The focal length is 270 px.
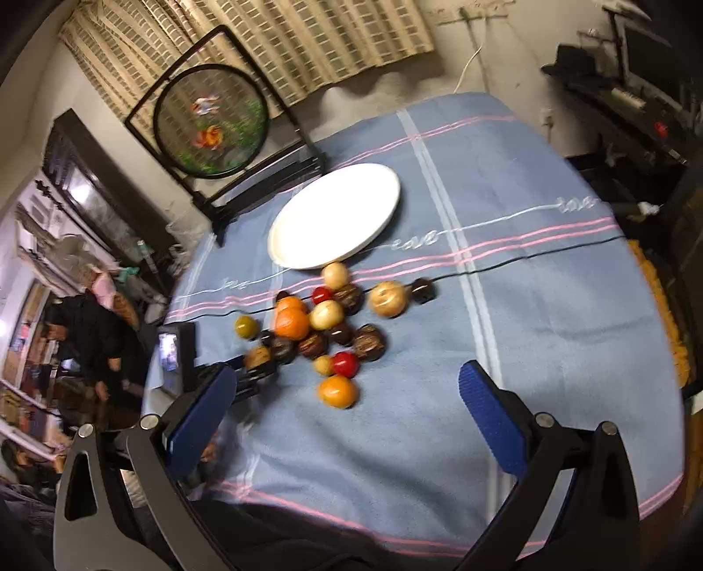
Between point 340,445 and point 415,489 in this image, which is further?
point 340,445

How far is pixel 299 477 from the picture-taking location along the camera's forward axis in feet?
0.82

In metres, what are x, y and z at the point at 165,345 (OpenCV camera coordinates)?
(-0.216, 0.069, 0.262)

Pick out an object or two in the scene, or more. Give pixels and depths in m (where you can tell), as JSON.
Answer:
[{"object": "checked curtain", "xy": [281, 48]}, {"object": "blue tablecloth", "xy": [549, 316], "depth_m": 0.222}, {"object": "white plate", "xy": [338, 215], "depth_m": 0.481}, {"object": "framed round goldfish screen", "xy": [213, 121], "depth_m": 0.472}]

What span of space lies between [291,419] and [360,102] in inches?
47.69

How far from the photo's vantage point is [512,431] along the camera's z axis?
64 millimetres

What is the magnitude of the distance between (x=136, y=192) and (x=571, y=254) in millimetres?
1978

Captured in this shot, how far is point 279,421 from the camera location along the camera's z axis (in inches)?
12.14

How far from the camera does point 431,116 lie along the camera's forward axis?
518 mm

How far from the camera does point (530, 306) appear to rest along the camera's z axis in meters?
0.24

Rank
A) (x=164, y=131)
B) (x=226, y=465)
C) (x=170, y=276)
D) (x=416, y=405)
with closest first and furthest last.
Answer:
(x=416, y=405) < (x=226, y=465) < (x=164, y=131) < (x=170, y=276)

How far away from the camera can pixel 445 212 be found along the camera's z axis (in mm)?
365

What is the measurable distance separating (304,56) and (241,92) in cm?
63.5

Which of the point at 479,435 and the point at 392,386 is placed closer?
the point at 479,435

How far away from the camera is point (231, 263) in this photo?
581mm

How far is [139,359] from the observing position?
1.48m

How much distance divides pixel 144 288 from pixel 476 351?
2309 millimetres

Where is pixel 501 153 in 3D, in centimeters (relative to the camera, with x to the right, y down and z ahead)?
(26.2, -22.9, 36.6)
